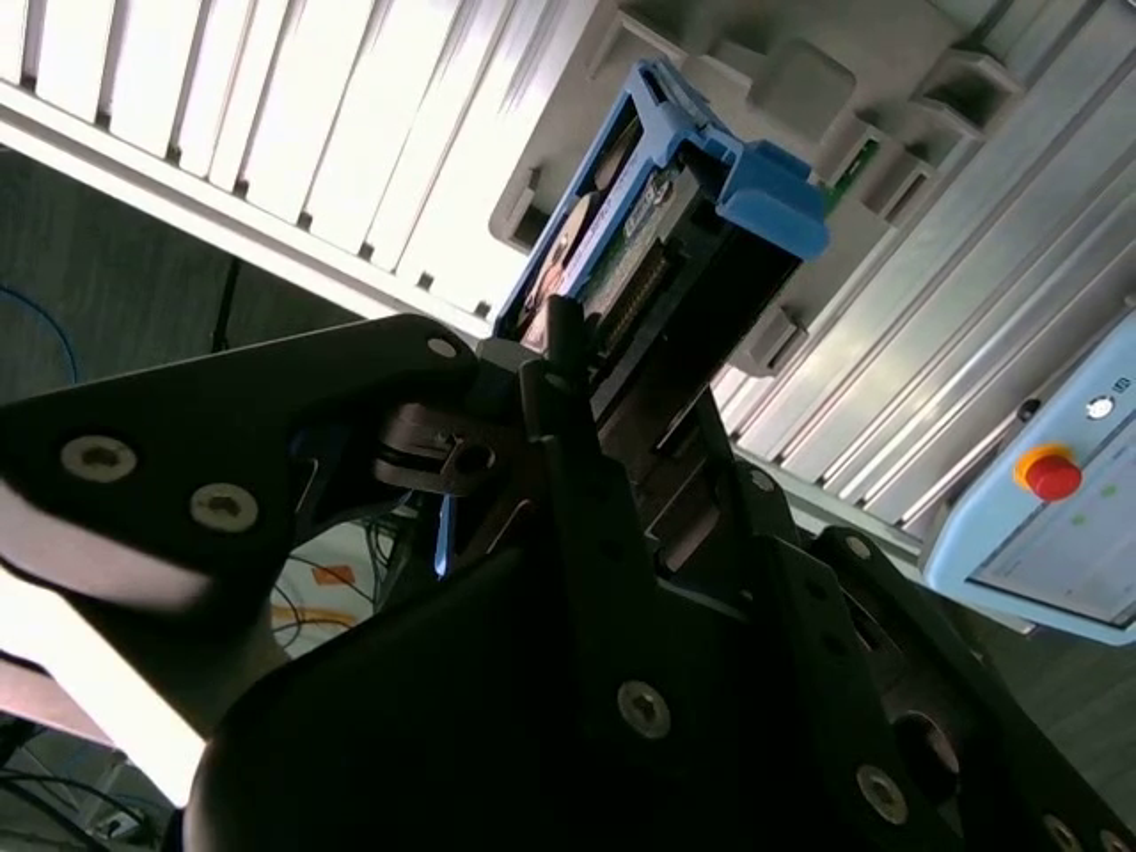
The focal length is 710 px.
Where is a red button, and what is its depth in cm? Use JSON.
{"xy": [1051, 478], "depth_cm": 44.1}
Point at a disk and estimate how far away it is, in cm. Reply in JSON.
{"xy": [662, 224], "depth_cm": 13.6}
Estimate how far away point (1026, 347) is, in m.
0.46
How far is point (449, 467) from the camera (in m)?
0.11
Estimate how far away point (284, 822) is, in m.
0.05
